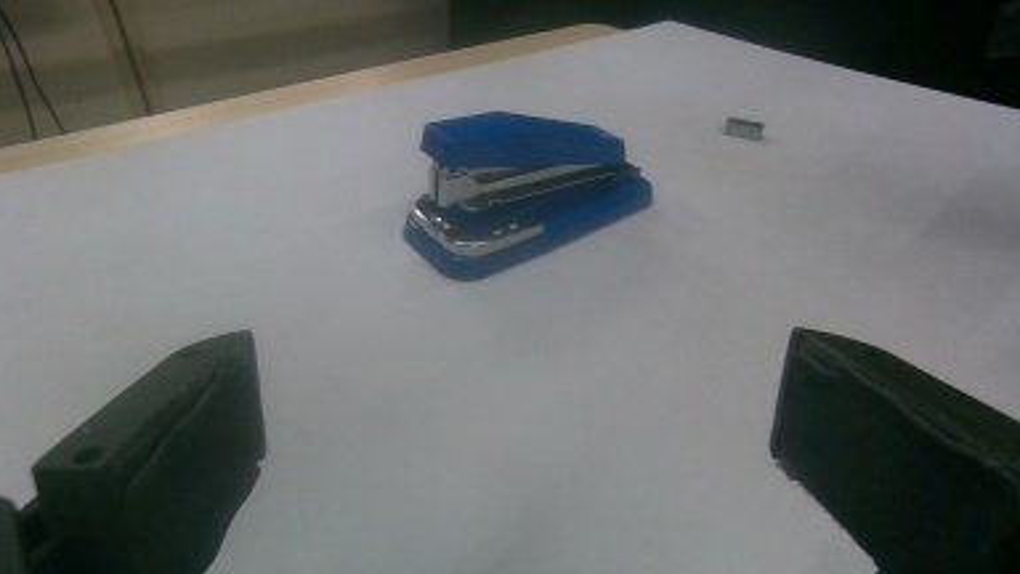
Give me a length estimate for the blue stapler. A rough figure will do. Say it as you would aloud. Eleven centimetres.
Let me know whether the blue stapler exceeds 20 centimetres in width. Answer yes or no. No.
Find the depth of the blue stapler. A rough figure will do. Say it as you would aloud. Twenty-eight centimetres.
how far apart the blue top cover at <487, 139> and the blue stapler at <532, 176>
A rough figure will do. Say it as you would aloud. Four centimetres.
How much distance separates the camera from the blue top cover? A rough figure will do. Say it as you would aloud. Twenty-four centimetres.
